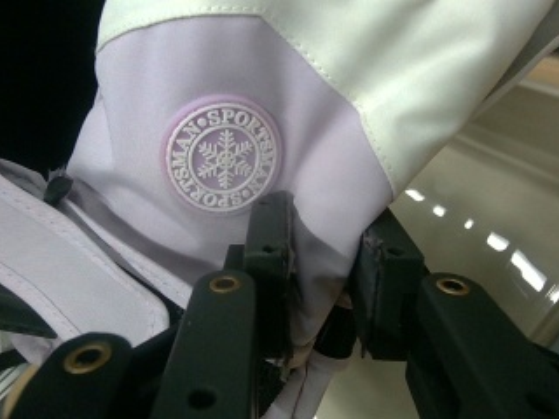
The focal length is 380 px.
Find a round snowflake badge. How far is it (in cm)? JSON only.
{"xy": [224, 140], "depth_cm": 8.1}
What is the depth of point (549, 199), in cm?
22.6
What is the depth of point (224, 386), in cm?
4.7
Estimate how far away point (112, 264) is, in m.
0.085
